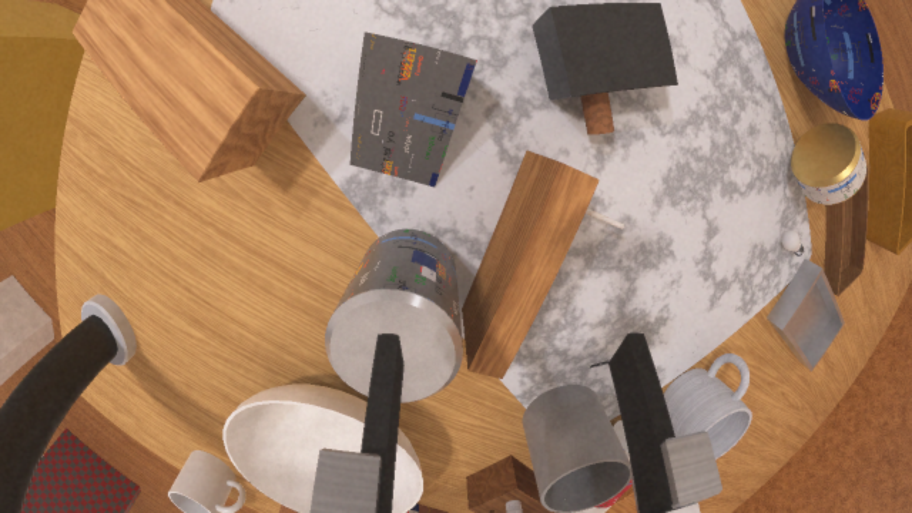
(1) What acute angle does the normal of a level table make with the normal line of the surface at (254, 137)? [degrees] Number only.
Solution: 90
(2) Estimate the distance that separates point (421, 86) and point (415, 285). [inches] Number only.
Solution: 4.5
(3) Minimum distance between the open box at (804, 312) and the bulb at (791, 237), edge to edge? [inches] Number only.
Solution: 1.4
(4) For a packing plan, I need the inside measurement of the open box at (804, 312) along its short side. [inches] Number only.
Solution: 3.1
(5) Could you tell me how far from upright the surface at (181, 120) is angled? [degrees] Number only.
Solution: 90
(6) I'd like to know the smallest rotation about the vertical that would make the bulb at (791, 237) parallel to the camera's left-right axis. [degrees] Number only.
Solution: 26
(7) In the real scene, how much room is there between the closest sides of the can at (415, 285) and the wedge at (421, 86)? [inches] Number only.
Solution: 1.3
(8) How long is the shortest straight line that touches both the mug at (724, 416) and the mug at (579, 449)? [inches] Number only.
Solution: 3.0
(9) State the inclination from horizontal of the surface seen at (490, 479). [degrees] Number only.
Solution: 90
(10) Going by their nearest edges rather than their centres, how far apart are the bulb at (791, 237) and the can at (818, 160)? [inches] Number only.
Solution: 1.7
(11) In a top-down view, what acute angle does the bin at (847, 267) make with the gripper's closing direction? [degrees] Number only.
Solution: 62
